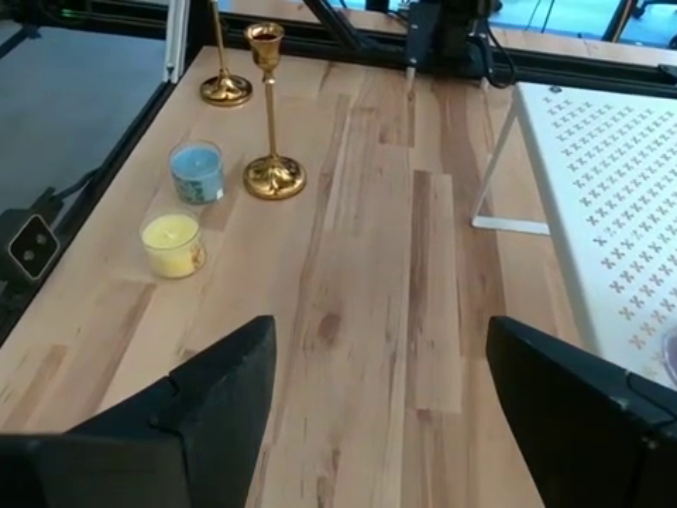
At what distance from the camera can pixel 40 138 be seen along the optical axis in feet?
6.071

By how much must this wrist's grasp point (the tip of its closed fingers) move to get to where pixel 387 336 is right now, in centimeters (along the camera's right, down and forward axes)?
(2.8, 5.1, 27.5)

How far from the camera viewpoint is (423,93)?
0.630 metres

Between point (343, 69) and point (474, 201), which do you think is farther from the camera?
point (343, 69)

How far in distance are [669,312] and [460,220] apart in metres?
0.262

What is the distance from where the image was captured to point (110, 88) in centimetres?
211.6

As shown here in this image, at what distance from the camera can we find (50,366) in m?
0.351

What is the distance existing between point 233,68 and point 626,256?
0.566m

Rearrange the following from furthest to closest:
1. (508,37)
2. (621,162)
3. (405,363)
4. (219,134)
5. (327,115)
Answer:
(508,37) → (327,115) → (219,134) → (405,363) → (621,162)

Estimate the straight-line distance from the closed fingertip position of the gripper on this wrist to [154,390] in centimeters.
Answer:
5.7

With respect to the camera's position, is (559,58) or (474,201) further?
(559,58)

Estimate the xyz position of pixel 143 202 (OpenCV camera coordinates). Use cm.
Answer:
(-19.8, -5.2, 46.8)

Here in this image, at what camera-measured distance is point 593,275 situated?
0.777 ft

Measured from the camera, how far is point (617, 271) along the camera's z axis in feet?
0.787

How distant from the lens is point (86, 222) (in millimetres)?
447

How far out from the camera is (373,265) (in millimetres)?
432

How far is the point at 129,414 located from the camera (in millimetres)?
62

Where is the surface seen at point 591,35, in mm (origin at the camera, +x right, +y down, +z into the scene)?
(1513, -1302, 2680)

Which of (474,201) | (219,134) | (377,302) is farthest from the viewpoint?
(219,134)

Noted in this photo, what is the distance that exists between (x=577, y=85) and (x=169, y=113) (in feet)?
1.876

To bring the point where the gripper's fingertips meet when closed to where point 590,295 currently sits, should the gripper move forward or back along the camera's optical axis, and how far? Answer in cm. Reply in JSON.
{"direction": "forward", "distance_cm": 12.0}

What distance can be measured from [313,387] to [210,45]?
0.554 meters

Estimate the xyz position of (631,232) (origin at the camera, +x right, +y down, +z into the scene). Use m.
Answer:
(0.170, -0.013, 0.260)

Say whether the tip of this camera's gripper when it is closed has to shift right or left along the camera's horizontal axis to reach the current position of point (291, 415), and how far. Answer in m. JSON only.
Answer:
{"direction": "left", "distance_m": 0.047}

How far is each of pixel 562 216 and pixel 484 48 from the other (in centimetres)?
47.8

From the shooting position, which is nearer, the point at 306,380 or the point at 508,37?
the point at 306,380

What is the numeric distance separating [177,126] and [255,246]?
0.218m
